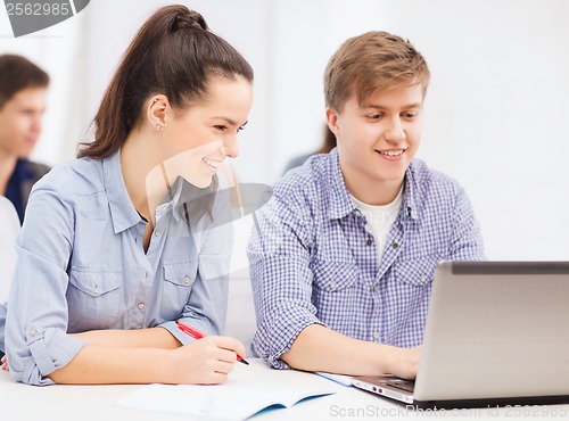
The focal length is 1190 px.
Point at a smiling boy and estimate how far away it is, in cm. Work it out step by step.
Pixel: (357, 226)
Edge pixels: (330, 370), (398, 39)
Apparent size = sqrt((398 - 330)**2 + (370 - 39)**2) = 338 px
Real size ~ 53.3 cm
Depth = focal length * real size / apparent size = 1190 * 53.3 / 338 = 187.7 cm
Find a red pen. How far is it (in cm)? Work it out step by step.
Pixel: (200, 336)
Edge pixels: (176, 322), (248, 363)
Apparent size = sqrt((248 - 176)**2 + (363 - 322)**2) = 83 px
Real size ~ 11.3 cm
Depth = focal length * real size / apparent size = 1190 * 11.3 / 83 = 162.0 cm
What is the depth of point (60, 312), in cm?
150.2
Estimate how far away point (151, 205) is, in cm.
166.4
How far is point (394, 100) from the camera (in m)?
1.854
